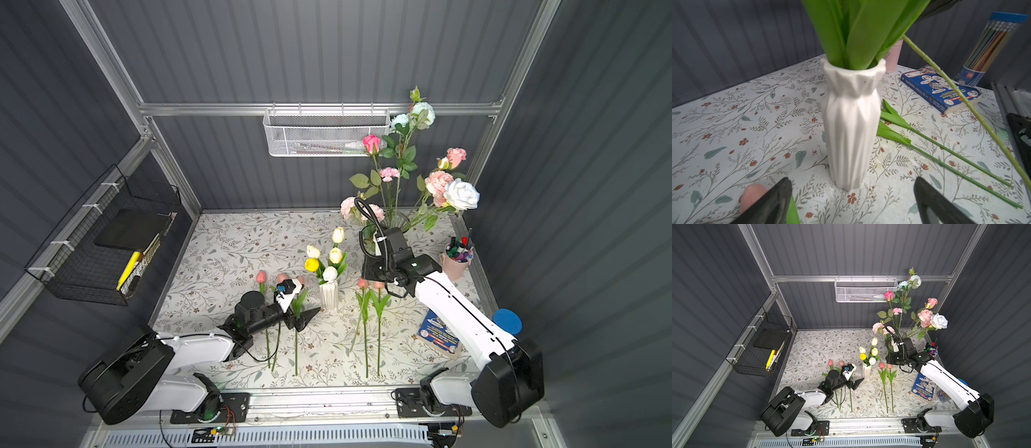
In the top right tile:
Query: Check whether the end effector's approach axis comes within 1.9 cm of the white vase at (850, 126). Return JSON.
Result: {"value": false}
Query: how far forward must the claw go to be level with the pink tulip at (752, 195)
Use cm. Return JSON.
Result: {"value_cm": 3.7}
Query: Where is the pink tulip at (752, 195) vertically relative to where my hand is pointing, in the wrist camera image (cm)? Return JSON. Use signs: + is down.
Result: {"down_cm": 7.6}
Query: How much do the fingers need to go left or right to get in line with the pink tulip at (752, 195) (cm)? Return JSON. Use signs: + is right.
Result: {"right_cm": -12.7}
Query: Approach-axis distance from fingertips to the white vase at (850, 126), please. Use cm. Return JSON.
Result: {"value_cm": 2.7}
